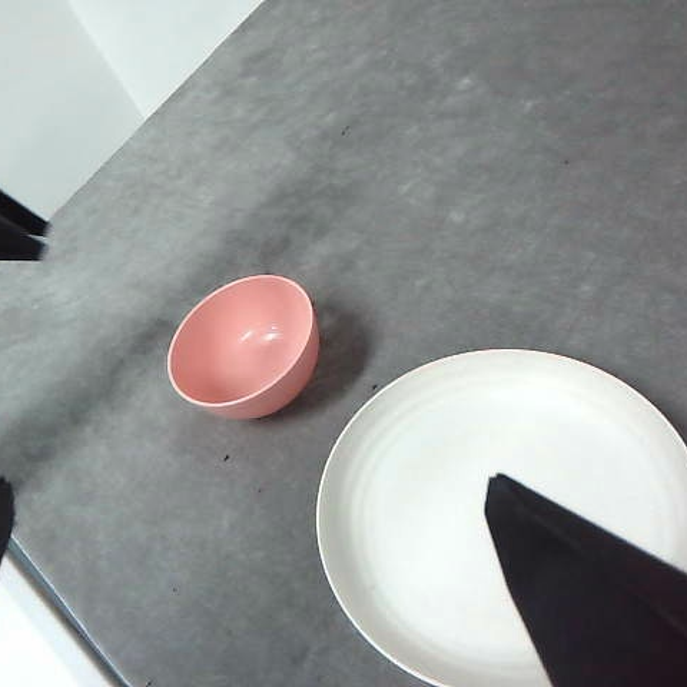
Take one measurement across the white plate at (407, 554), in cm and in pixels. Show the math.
Actual span ≈ 20.2 cm
Edges: (354, 621), (644, 398)
Apparent span = sqrt((644 - 354)^2 + (621 - 398)^2) = 366 px
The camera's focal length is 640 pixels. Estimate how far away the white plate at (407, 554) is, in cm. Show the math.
Distance from the camera = focal length * actual span / apparent span = 640 * 20.2 / 366 = 35.3 cm
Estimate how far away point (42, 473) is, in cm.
56.6
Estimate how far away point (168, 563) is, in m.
0.454
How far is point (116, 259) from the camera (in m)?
0.719
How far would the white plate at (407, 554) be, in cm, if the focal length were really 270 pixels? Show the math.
Distance from the camera = focal length * actual span / apparent span = 270 * 20.2 / 366 = 14.9 cm
